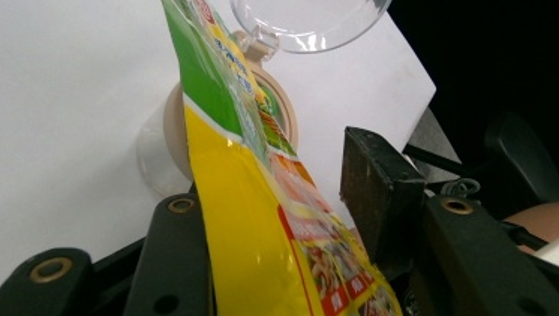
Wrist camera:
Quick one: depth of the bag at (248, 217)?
approximately 6.4 centimetres
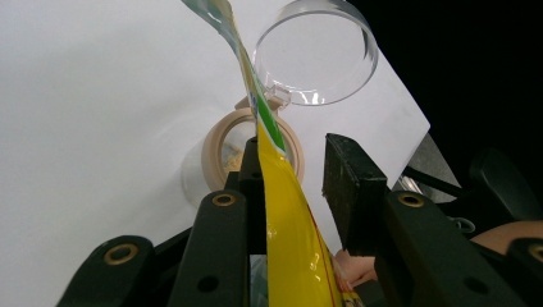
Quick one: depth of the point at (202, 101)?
approximately 29.4 centimetres
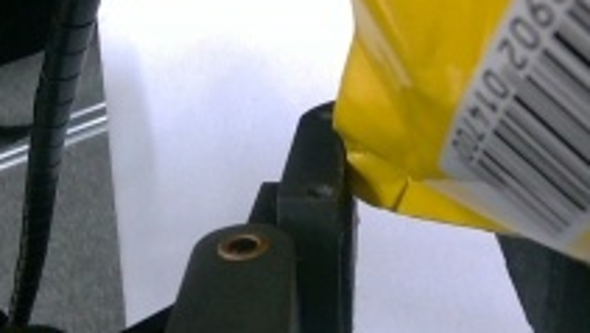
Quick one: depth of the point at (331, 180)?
approximately 8.5 centimetres
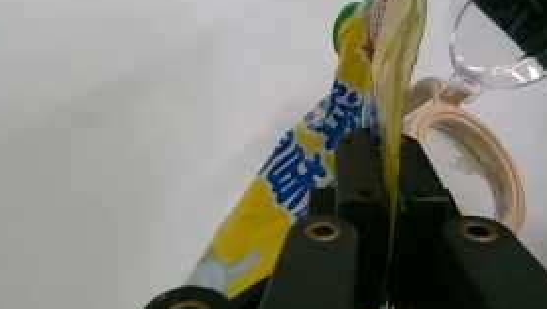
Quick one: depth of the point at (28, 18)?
approximately 25.4 centimetres
